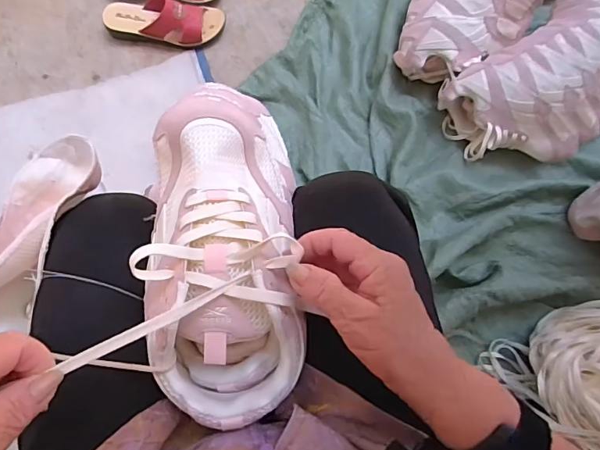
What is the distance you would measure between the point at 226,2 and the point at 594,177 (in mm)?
798

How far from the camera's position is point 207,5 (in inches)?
34.47

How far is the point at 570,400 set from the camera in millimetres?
665

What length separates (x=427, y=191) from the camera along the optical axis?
31.22 inches

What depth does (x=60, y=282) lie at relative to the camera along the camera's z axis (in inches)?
13.23

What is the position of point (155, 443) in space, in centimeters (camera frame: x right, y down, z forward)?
(-10.6, 15.7, 31.8)

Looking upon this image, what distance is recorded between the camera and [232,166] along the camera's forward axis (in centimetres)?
33.7

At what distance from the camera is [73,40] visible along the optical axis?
0.820 meters

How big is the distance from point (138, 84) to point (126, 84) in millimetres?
22

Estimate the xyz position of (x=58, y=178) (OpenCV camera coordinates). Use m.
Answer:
(-0.236, -0.046, 0.411)

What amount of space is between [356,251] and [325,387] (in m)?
0.125

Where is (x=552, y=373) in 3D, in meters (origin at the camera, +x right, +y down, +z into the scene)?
(0.373, 0.220, 0.692)

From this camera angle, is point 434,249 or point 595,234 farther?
point 595,234

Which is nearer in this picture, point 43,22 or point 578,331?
point 578,331

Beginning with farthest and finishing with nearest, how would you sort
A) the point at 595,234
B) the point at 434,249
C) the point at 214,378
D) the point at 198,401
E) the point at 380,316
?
1. the point at 595,234
2. the point at 434,249
3. the point at 214,378
4. the point at 198,401
5. the point at 380,316

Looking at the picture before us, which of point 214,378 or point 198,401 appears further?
point 214,378

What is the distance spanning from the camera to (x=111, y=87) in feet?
2.616

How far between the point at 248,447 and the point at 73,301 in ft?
0.562

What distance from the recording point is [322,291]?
0.270m

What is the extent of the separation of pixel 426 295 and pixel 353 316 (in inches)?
6.22

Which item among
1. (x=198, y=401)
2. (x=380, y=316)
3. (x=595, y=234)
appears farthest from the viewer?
(x=595, y=234)

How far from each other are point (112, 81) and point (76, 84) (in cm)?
6.8

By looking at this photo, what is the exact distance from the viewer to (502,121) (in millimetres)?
776
